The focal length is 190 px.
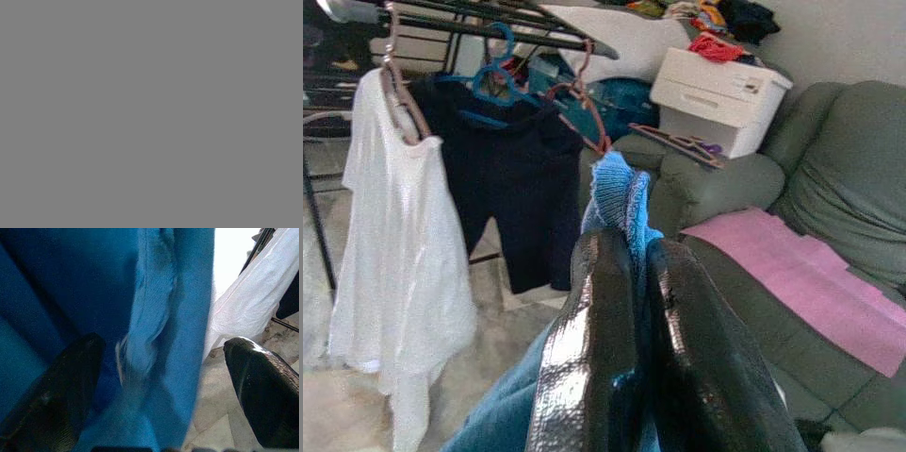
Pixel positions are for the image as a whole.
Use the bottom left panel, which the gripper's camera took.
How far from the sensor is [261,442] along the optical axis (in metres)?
0.073

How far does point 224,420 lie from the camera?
739mm

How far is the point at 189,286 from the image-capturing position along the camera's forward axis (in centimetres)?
8.9

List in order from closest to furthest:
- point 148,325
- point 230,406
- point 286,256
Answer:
point 148,325
point 286,256
point 230,406

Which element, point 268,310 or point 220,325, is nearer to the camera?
point 268,310

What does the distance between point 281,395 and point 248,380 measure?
19 millimetres

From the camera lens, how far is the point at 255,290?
480 mm

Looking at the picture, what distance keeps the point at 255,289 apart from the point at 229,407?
501mm

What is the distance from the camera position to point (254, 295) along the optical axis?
19.20 inches

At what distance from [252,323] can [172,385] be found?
1.698ft

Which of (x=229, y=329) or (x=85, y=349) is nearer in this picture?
(x=85, y=349)

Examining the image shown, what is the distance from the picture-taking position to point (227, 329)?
583 mm

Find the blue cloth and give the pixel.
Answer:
(154, 330)

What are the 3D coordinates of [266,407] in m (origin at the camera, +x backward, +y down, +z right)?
(-0.069, 0.025, 0.043)

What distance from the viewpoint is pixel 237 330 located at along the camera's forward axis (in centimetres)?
56.1

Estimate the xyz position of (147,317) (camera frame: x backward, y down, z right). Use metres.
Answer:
(-0.086, -0.009, -0.001)

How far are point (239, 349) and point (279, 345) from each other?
3.308 ft

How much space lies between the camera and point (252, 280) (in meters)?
0.473
